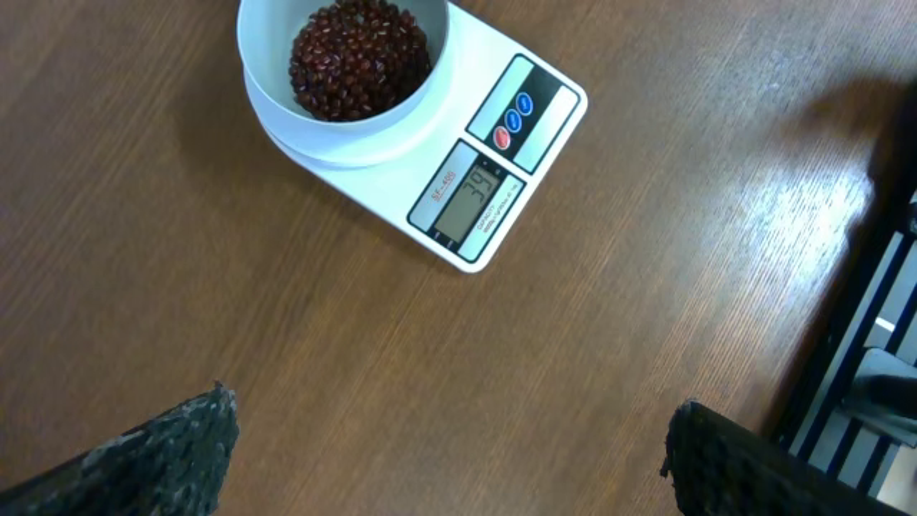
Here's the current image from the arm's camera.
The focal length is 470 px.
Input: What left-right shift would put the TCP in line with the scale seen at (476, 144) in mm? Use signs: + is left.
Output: -12
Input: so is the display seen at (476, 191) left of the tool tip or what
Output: no
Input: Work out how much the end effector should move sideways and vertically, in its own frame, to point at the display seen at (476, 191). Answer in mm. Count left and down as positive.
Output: [-12, 26]
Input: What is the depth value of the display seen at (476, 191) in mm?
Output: 316
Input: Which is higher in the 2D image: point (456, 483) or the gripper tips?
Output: the gripper tips
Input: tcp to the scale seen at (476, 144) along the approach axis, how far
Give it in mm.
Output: 248
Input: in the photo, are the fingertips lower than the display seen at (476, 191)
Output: yes
